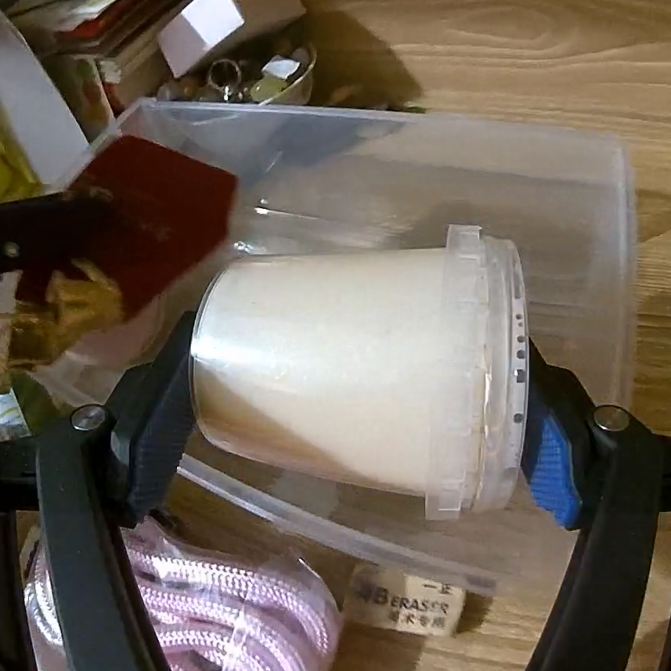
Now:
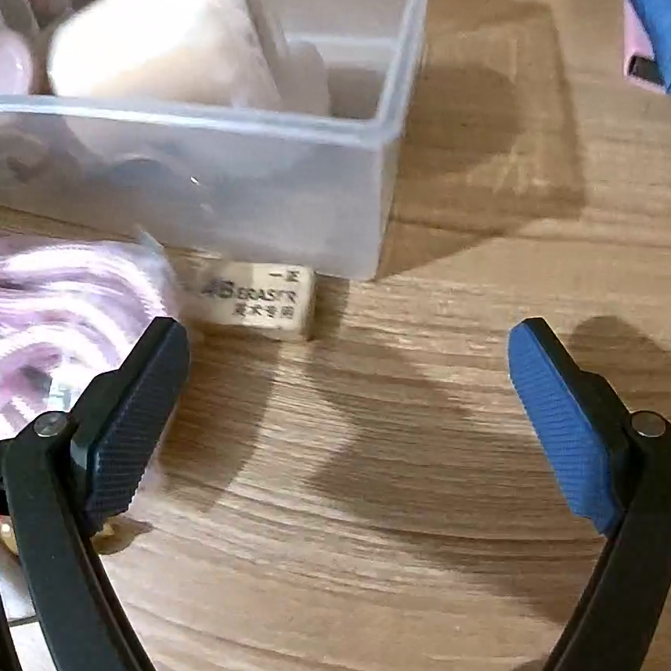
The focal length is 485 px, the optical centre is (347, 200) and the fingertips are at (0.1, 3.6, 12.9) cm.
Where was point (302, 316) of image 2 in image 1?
[452, 626]
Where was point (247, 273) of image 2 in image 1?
[401, 582]
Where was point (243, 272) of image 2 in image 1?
[397, 580]
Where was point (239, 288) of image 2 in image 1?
[393, 596]
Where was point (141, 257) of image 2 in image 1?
[303, 590]
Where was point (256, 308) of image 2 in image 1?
[409, 616]
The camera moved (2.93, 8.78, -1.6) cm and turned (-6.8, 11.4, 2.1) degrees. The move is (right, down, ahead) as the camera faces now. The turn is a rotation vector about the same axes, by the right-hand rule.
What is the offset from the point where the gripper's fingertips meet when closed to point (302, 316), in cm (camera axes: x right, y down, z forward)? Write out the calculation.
Match in image 1: (452, 626)
Lens distortion: too large to triangulate
Depth: about 14.7 cm
Right of the camera = (x - centre x) * depth / focal length = (302 - 347) * 14.7 / 485 = -1.4 cm
Down from the camera = (y - centre y) * depth / focal length = (316 - 200) * 14.7 / 485 = 3.5 cm
From the fingertips = (right, down, depth) - fingertips = (-1.4, 3.5, 14.7) - (0.1, 3.6, 12.9) = (-1.5, -0.1, 1.8) cm
Between the fingers? no
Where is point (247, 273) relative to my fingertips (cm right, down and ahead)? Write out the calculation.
Match in image 1: (401, 582)
Lens distortion: too large to triangulate
Depth: about 15.8 cm
Right of the camera = (x - centre x) * depth / focal length = (247 - 347) * 15.8 / 485 = -3.3 cm
Down from the camera = (y - centre y) * depth / focal length = (273 - 200) * 15.8 / 485 = 2.4 cm
From the fingertips = (right, down, depth) - fingertips = (-3.3, 2.4, 15.8) - (0.1, 3.6, 12.9) = (-3.4, -1.2, 2.9) cm
Between the fingers? no
